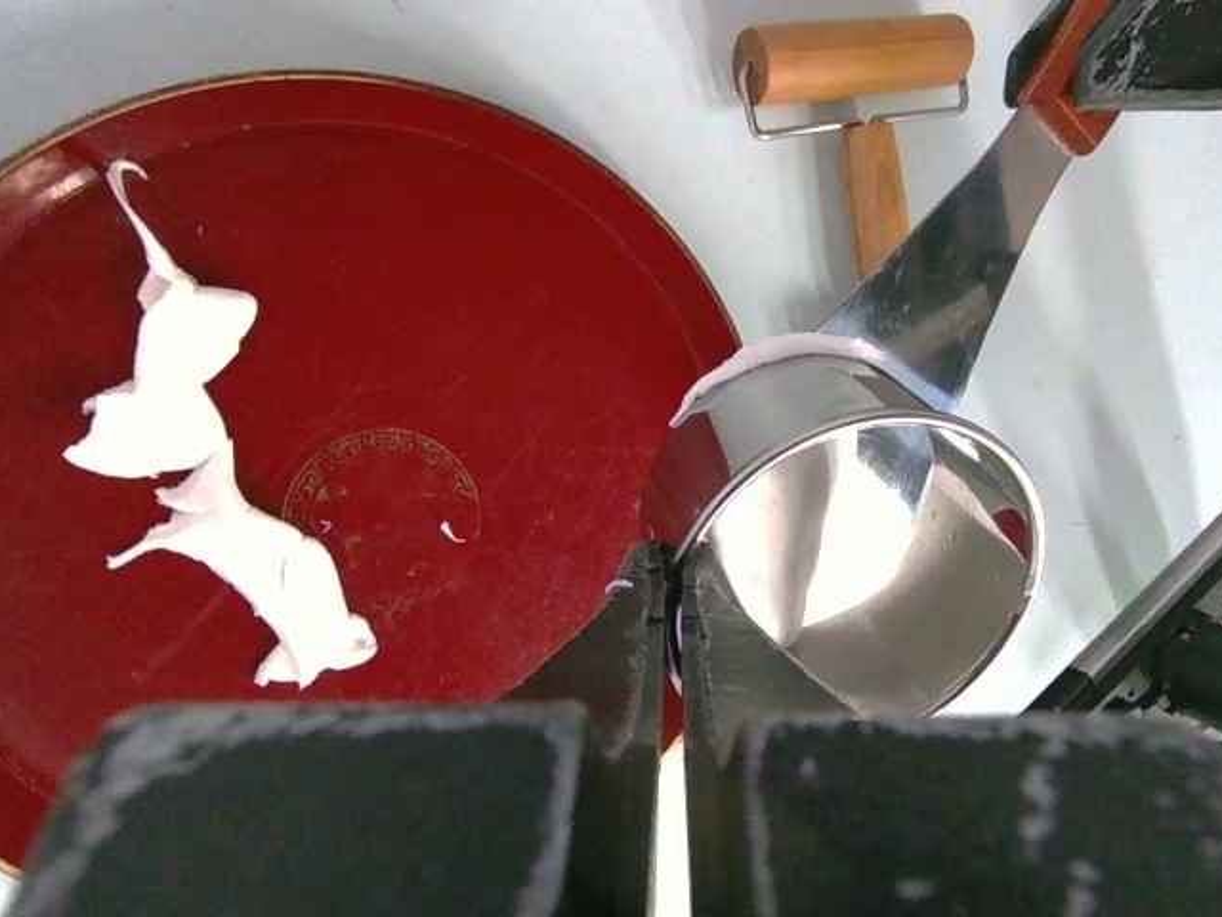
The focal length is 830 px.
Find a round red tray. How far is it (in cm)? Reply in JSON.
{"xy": [487, 335], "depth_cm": 31.0}
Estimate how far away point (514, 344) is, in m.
0.315
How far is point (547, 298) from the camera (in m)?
0.318
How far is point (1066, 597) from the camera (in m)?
0.486
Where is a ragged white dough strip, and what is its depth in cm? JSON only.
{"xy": [262, 554], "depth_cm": 28.2}
